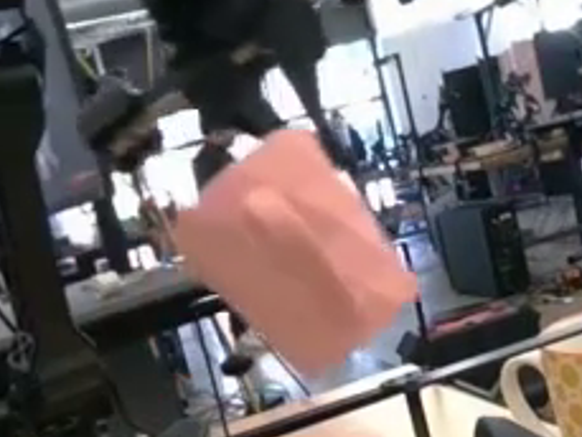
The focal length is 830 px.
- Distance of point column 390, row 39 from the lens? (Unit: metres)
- 4.79 meters.
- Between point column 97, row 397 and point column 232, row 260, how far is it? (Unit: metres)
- 0.42 meters.
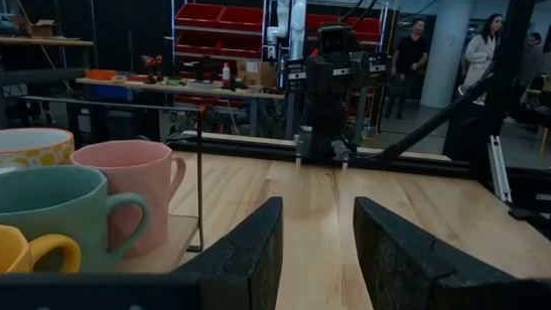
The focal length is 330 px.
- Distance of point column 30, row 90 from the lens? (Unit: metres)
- 3.20 meters.
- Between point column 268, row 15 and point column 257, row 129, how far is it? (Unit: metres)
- 1.19 meters.
